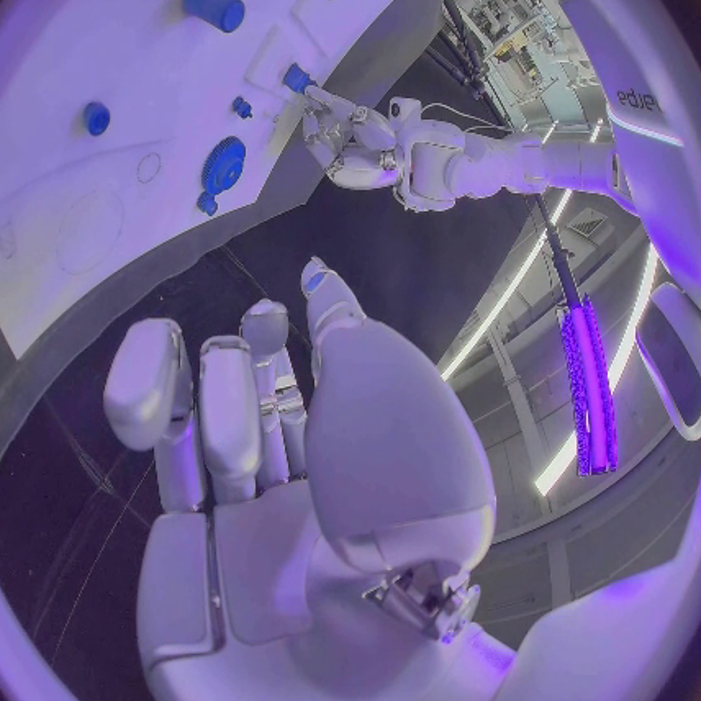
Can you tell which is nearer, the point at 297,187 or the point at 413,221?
the point at 297,187

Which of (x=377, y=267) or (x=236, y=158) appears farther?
(x=377, y=267)

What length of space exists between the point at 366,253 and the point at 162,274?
102.2cm

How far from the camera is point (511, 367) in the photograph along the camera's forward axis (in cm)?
226.3

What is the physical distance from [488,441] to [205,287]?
10.665ft

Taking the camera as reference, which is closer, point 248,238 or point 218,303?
point 218,303

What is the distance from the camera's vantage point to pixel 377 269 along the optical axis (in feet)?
3.85

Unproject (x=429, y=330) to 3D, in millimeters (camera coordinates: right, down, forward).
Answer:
(504, -102, 1355)

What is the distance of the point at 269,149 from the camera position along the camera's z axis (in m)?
0.27

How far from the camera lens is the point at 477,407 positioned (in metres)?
2.71

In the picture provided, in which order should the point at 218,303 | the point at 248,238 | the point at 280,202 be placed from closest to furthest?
the point at 280,202 → the point at 218,303 → the point at 248,238

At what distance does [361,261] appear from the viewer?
3.735ft

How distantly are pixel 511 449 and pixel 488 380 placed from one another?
0.80 meters

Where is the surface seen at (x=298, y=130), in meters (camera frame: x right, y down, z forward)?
(-0.082, -0.305, 0.301)

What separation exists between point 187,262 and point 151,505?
60.9cm

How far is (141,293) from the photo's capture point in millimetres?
201

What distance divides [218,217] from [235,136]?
0.13 meters

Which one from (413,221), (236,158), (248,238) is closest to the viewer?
(236,158)

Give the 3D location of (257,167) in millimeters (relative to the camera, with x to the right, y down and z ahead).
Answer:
(-141, -232, 282)

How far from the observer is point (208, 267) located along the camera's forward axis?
67.7cm

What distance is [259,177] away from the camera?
1.019ft

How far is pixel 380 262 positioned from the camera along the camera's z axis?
3.830 feet

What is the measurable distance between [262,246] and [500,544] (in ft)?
7.33
